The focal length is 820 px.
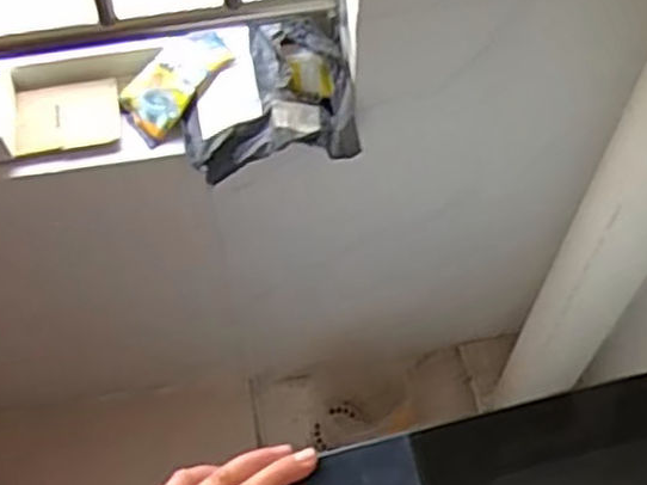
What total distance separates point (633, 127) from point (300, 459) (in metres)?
0.492

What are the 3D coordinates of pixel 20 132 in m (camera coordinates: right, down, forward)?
(-0.365, -0.133, 0.974)

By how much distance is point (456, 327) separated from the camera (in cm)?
153.9

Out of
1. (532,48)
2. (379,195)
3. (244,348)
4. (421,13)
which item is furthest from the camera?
(244,348)

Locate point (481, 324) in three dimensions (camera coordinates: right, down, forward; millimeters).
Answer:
(294, 151, 1533)

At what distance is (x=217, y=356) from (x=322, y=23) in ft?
2.542

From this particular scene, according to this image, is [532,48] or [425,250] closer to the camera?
[532,48]

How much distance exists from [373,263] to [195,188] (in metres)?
0.360

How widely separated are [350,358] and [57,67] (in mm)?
832

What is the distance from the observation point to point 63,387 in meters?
1.531

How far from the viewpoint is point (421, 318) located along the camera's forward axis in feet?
4.902

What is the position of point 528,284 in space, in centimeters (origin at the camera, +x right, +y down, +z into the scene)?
(35.2, 7.2, 141.3)

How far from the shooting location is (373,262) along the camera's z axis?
1.289 metres

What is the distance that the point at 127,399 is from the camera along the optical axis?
1568 millimetres

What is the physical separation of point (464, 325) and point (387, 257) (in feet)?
1.044

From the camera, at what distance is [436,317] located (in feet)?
4.892

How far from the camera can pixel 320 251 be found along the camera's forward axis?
1257mm

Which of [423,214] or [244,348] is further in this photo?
[244,348]

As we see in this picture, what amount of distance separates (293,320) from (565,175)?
1.827ft

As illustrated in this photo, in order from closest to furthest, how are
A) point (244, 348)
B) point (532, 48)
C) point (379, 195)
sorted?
point (532, 48) < point (379, 195) < point (244, 348)

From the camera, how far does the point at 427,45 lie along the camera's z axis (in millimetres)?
890

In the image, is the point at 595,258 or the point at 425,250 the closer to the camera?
the point at 595,258

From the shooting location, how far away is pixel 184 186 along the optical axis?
40.76 inches
